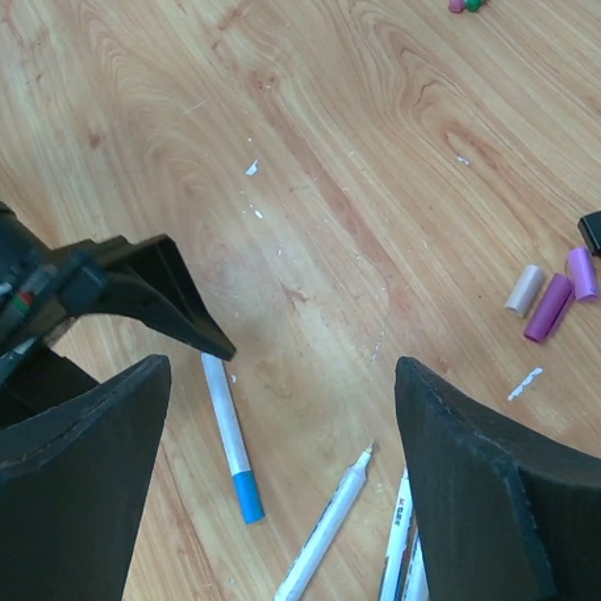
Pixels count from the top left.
[INFO] distance camera to the pen at (313,550): 29.9 centimetres
[INFO] required lateral move for the blue cap at (243,480): left
[INFO] the blue-capped marker at (222,412) lateral side vs the fingertips: left
[INFO] forward gap from the gripper tips along the gripper's axis to the blue-capped marker at (222,412): 8.6 centimetres
[INFO] fingertip plane to the pink cap at (579,263): 12.9 centimetres
[INFO] the pen at (313,550) left/right of gripper: right
[INFO] the pink cap at (579,263) lateral offset relative to the gripper: right 16.9 centimetres
